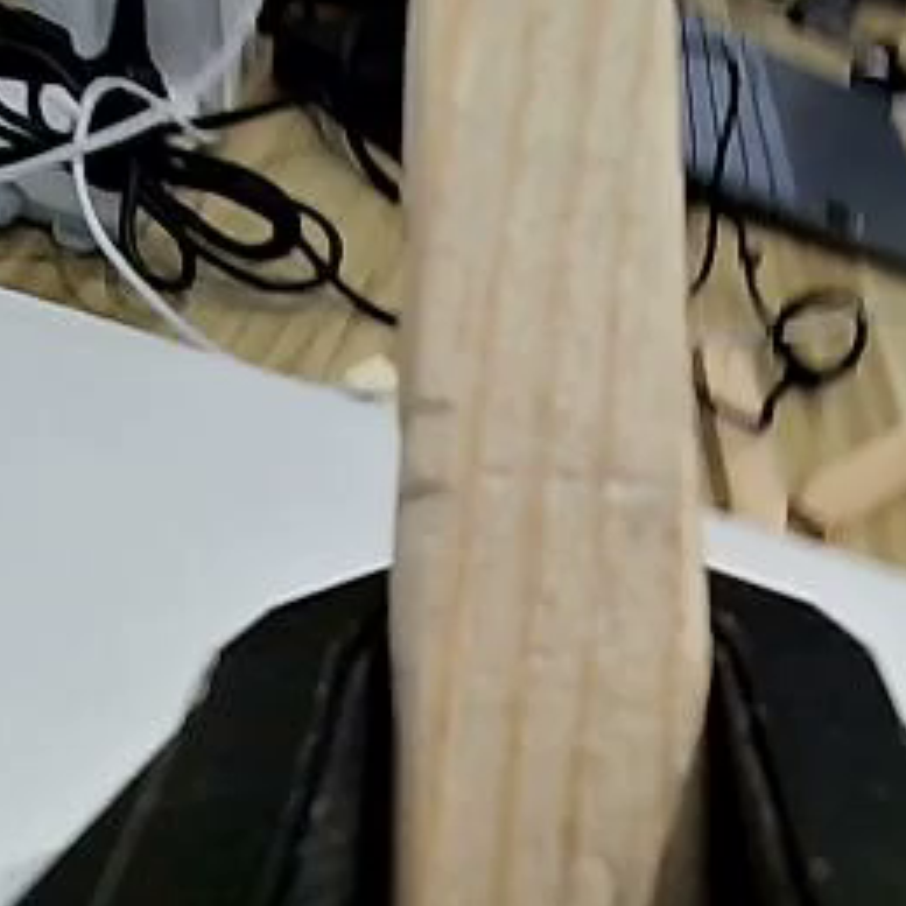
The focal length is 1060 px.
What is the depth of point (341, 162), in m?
0.539
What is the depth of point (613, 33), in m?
0.094
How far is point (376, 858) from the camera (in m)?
0.071
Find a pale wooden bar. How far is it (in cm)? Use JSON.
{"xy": [536, 152], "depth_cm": 8.9}
